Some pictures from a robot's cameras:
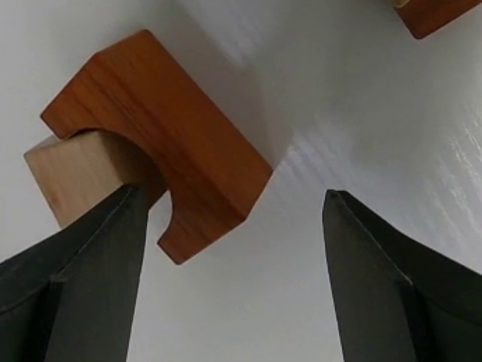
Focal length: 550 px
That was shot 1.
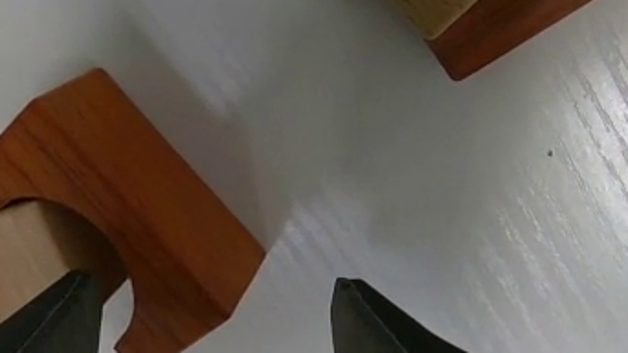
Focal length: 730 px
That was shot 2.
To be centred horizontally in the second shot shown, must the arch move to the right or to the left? right
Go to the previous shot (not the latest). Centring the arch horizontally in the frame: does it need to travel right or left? right
